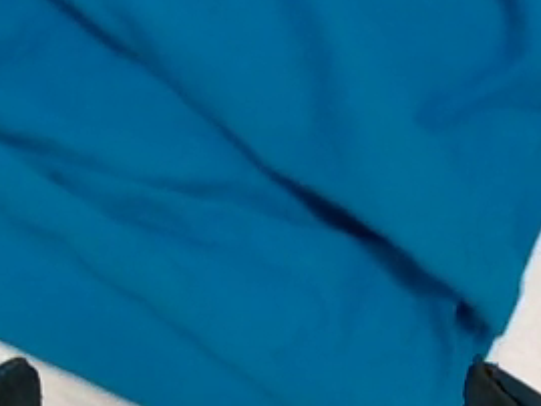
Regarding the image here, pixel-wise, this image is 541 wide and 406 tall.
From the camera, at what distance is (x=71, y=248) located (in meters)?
0.282

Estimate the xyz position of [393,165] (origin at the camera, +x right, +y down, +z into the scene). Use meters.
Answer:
(0.045, -0.013, 0.290)

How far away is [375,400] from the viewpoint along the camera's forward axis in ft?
0.937

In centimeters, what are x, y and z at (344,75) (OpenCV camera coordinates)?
(2.7, -4.6, 29.3)

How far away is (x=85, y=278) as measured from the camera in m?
0.282

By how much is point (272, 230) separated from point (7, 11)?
0.399 feet

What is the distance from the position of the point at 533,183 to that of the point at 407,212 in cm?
5.2

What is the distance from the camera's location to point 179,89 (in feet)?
0.959

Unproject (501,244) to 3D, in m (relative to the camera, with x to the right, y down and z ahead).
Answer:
(0.086, 0.015, 0.291)

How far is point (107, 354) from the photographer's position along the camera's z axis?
280 millimetres

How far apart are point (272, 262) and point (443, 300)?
0.216 feet

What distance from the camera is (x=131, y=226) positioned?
28.4 centimetres

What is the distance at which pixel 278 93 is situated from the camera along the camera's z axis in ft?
0.958

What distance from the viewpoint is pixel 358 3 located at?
0.979 feet

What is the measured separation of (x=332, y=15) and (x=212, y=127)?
6.0cm

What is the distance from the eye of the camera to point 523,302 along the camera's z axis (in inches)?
11.65

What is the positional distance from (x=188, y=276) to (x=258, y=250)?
0.027 m
